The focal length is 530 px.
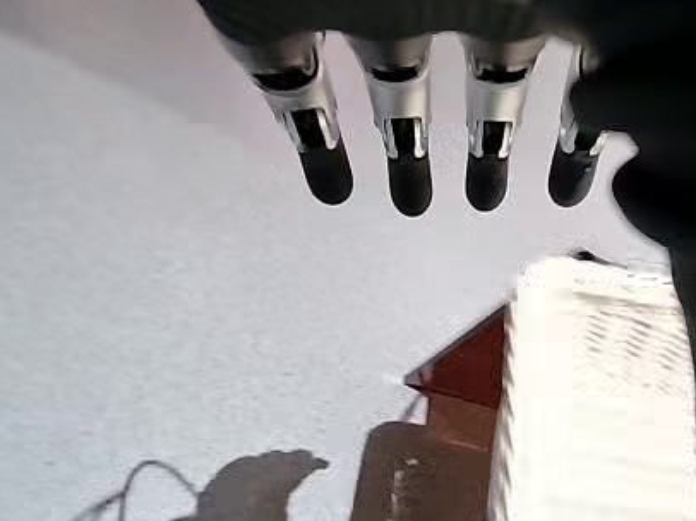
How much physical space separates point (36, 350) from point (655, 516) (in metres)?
0.500

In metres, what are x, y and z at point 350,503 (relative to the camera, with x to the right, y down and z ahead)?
(0.001, 0.235, 0.497)

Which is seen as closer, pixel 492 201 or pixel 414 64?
pixel 414 64

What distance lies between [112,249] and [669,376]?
520 mm

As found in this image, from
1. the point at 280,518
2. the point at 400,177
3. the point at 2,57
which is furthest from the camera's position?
the point at 2,57

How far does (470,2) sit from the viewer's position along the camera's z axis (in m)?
0.077

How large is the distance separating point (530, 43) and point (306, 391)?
47.4cm

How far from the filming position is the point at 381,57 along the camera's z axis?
13.8 cm

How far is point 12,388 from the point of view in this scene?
470mm

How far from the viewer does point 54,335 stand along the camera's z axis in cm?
50.7

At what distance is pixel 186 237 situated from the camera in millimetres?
622

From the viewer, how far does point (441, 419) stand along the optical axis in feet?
1.932

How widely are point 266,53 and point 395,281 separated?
0.586 m

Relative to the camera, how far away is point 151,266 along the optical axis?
583 millimetres

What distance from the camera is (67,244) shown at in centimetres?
56.8

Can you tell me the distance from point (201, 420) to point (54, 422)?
0.370ft

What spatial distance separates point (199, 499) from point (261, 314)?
201 millimetres

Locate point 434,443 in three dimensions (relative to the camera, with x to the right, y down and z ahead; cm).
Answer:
(9.5, 20.2, 56.7)

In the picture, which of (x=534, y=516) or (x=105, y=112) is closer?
(x=534, y=516)

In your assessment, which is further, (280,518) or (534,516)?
(280,518)

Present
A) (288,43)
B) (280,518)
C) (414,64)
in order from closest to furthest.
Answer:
1. (288,43)
2. (414,64)
3. (280,518)

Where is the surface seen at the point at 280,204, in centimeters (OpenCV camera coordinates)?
(-8.1, -6.5, 69.9)

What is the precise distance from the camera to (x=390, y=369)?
23.92 inches
